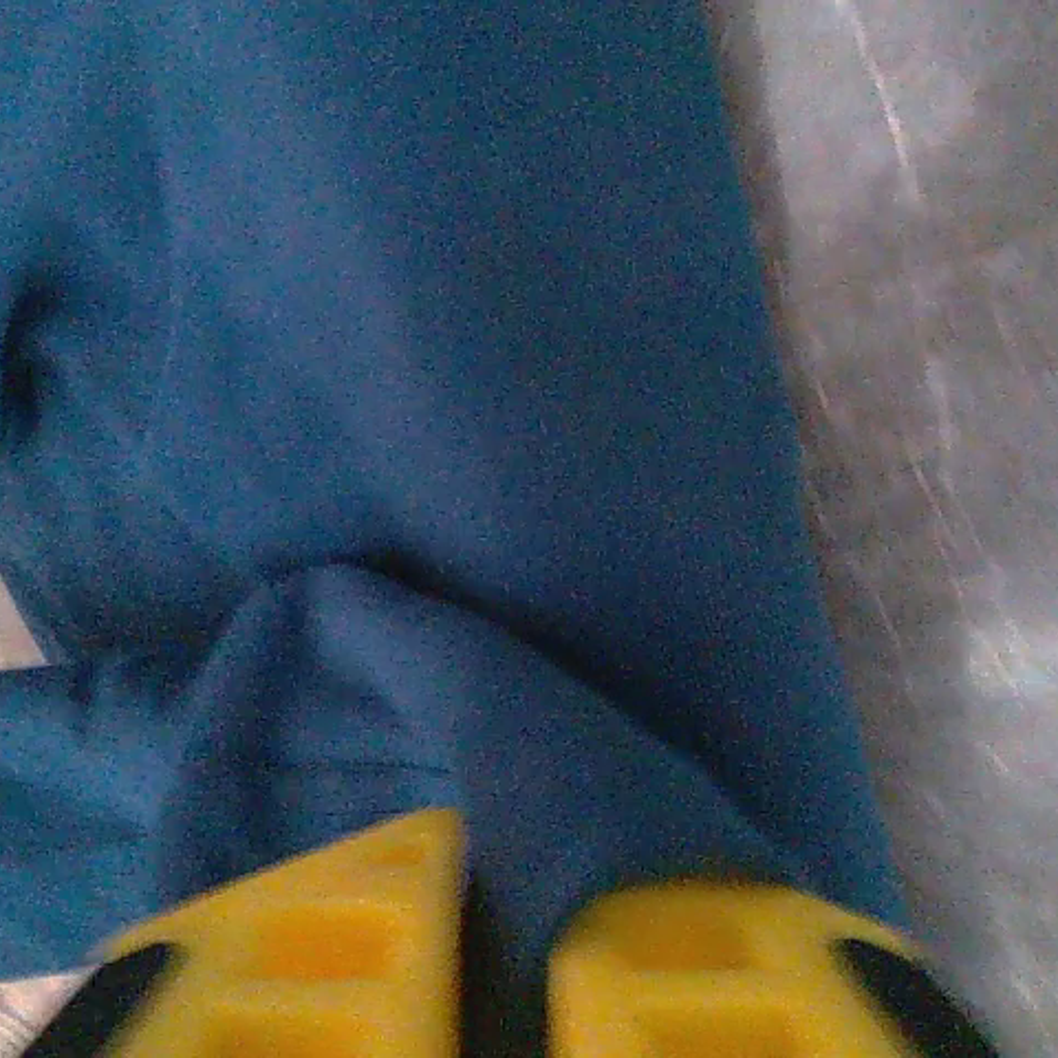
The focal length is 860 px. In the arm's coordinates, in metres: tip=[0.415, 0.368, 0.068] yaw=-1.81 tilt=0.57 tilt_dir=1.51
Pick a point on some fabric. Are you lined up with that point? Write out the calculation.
Fabric: at (322, 340)
Where the gripper would land: (614, 700)
Gap right in the image ≈ -0.048 m
Gap up in the image ≈ 0.039 m
Image right, in the arm's axes = (cos(yaw), sin(yaw)) = (cos(-1.81), sin(-1.81)) = (-0.237, -0.972)
Image up, in the arm's axes = (-sin(yaw), cos(yaw)) = (0.972, -0.237)
Move = gap right × image right + gap up × image up = -0.048 × (-0.237, -0.972) + 0.039 × (0.972, -0.237) = (0.049, 0.037) m
New position = tip + move = (0.415, 0.368) + (0.049, 0.037) = (0.464, 0.405) m
Distance to move = √(0.049² + 0.037²) = 0.061 m
Lined up (within 0.02 m)? 0.061 ≥ 0.02, so no
